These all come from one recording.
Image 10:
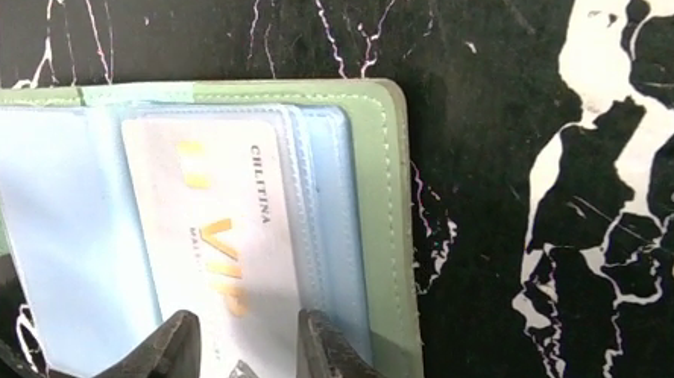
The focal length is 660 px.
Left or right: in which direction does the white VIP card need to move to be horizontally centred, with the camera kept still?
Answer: right
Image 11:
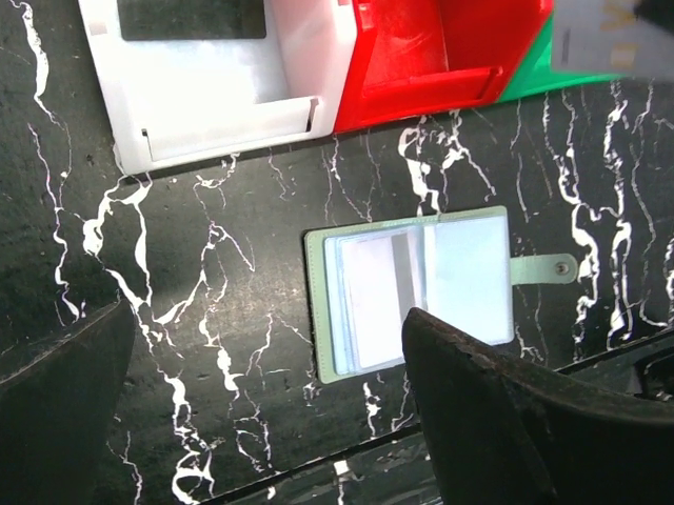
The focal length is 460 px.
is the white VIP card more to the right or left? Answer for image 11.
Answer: right
